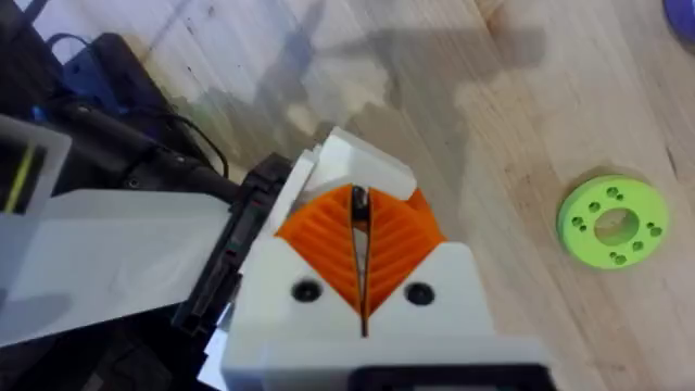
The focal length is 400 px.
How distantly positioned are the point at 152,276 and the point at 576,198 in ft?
1.125

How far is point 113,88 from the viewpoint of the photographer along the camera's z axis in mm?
355

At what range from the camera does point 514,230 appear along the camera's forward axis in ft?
1.284

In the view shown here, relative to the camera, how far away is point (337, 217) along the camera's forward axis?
164 millimetres

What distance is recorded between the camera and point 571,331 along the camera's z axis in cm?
42.2

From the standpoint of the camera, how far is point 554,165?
366 mm

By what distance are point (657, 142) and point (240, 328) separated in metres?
0.393

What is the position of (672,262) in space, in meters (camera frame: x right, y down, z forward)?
(0.311, 0.070, 0.385)

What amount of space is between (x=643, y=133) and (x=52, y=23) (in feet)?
1.797

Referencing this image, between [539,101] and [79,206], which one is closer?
[79,206]

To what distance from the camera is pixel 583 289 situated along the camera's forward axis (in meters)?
0.404

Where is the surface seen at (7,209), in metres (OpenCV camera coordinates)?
(-0.084, 0.005, 0.096)

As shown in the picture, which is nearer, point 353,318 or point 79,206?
point 353,318

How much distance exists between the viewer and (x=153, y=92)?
36.8cm

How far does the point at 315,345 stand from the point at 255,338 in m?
0.020

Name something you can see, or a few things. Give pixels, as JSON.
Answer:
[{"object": "small dark screw", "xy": [357, 206]}]

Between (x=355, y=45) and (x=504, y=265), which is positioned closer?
(x=355, y=45)

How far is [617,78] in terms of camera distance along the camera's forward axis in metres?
0.337
